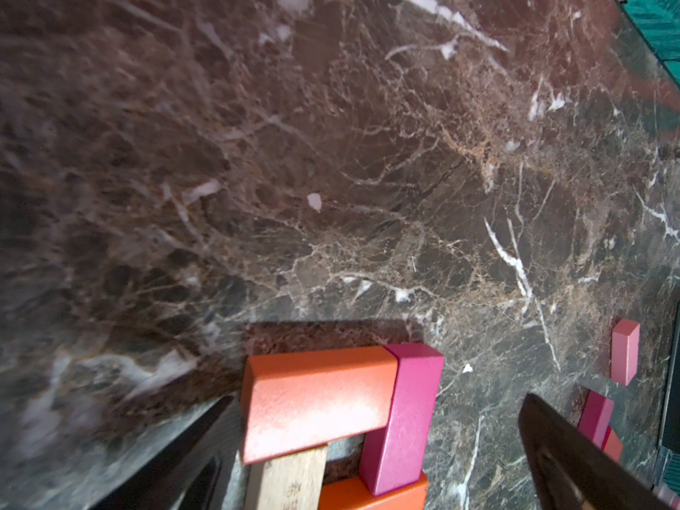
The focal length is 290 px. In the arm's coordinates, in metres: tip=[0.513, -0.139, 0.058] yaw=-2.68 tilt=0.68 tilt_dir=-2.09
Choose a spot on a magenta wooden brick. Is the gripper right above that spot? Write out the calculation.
Magenta wooden brick: at (394, 448)
Spot straight below the gripper: (347, 379)
Gap right in the image ≈ 0.024 m
Gap up in the image ≈ -0.039 m
Image right, in the arm's axes = (cos(yaw), sin(yaw)) = (cos(-2.68), sin(-2.68)) = (-0.895, -0.445)
Image up, in the arm's axes = (-sin(yaw), cos(yaw)) = (0.445, -0.895)
Move = gap right · image right + gap up · image up = 0.024 · (-0.895, -0.445) + (-0.039) · (0.445, -0.895) = (-0.039, 0.024) m
Goal = tip + move = (0.513, -0.139) + (-0.039, 0.024) = (0.474, -0.115) m
Distance to move = √((-0.039)² + 0.024²) = 0.046 m
Lined up (within 0.02 m)? 0.046 ≥ 0.02, so no
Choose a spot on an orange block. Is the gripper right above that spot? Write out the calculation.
Orange block: at (317, 398)
Spot straight below the gripper: (347, 379)
Gap right in the image ≈ -0.012 m
Gap up in the image ≈ -0.003 m
Image right, in the arm's axes = (cos(yaw), sin(yaw)) = (cos(-2.68), sin(-2.68)) = (-0.895, -0.445)
Image up, in the arm's axes = (-sin(yaw), cos(yaw)) = (0.445, -0.895)
Move = gap right · image right + gap up · image up = -0.012 · (-0.895, -0.445) + (-0.003) · (0.445, -0.895) = (0.009, 0.008) m
Goal = tip + move = (0.513, -0.139) + (0.009, 0.008) = (0.522, -0.131) m
Distance to move = √(0.009² + 0.008²) = 0.012 m
Lined up (within 0.02 m)? 0.012 < 0.02, so yes
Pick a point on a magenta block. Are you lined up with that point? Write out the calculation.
Magenta block: at (627, 330)
Spot straight below the gripper: (347, 379)
Gap right in the image ≈ 0.330 m
Gap up in the image ≈ -0.055 m (as if seen from straight overhead; perspective puts the point's pixel above the landing spot)
Image right, in the arm's axes = (cos(yaw), sin(yaw)) = (cos(-2.68), sin(-2.68)) = (-0.895, -0.445)
Image up, in the arm's axes = (-sin(yaw), cos(yaw)) = (0.445, -0.895)
Move = gap right · image right + gap up · image up = 0.330 · (-0.895, -0.445) + (-0.055) · (0.445, -0.895) = (-0.320, -0.098) m
Goal = tip + move = (0.513, -0.139) + (-0.320, -0.098) = (0.193, -0.237) m
Distance to move = √((-0.320)² + (-0.098)²) = 0.335 m
Lined up (within 0.02 m)? 0.335 ≥ 0.02, so no
